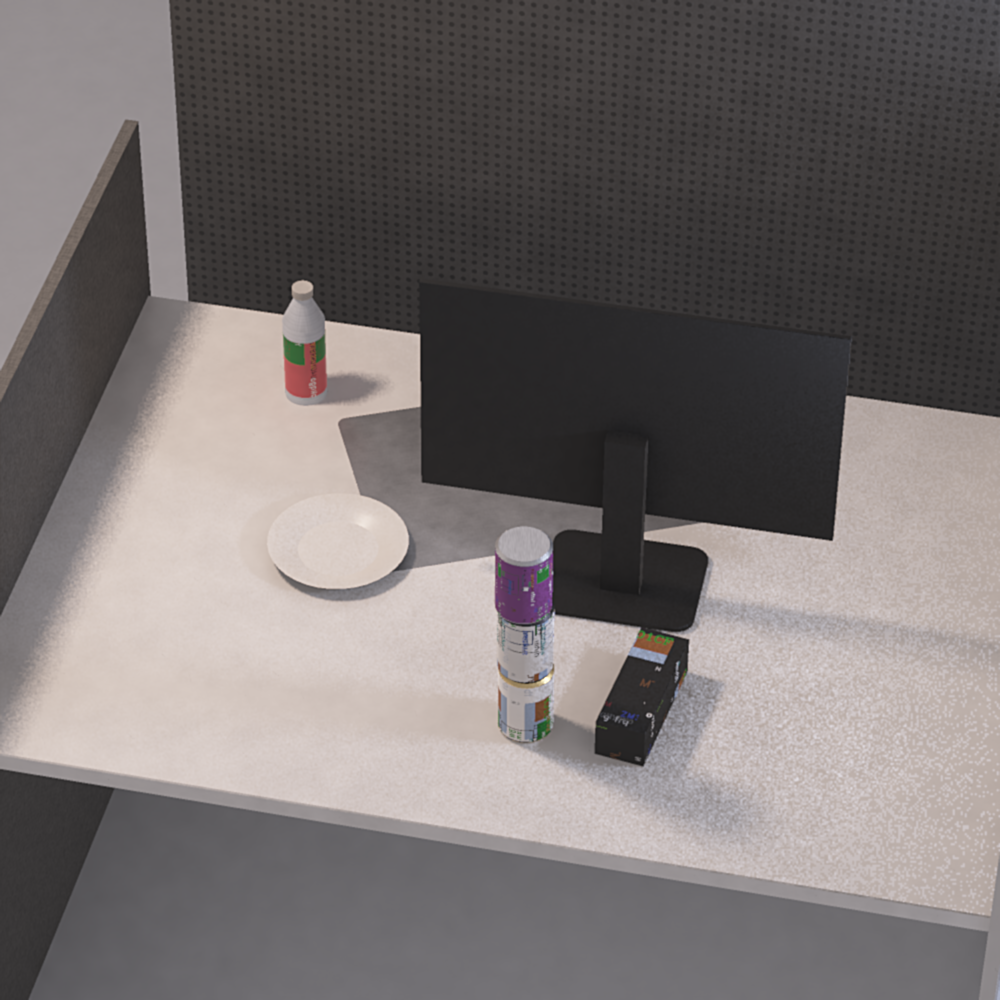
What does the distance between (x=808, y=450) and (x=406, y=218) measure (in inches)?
41.61

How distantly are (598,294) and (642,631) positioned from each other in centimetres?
91.4

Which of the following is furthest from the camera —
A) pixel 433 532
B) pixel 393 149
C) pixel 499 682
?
pixel 393 149

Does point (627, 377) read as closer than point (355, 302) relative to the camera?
Yes

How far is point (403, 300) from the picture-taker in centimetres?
584.6

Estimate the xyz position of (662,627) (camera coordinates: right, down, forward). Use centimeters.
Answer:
(22.2, 17.5, 507.1)

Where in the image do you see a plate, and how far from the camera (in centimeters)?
[337, 541], 520.2 centimeters

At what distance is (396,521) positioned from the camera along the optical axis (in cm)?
521.3

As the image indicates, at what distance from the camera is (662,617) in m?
5.082

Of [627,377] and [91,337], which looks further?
[91,337]

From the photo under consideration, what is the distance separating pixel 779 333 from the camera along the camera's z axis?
4794mm

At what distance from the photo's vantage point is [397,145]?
18.522 ft

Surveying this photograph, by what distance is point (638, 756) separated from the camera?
4.874 metres

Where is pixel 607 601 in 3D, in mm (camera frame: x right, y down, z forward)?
(148, 140, 5105)

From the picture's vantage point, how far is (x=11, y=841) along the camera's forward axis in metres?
5.313

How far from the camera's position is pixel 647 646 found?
16.288 ft

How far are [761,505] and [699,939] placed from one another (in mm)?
917

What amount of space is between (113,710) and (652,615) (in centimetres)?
74.8
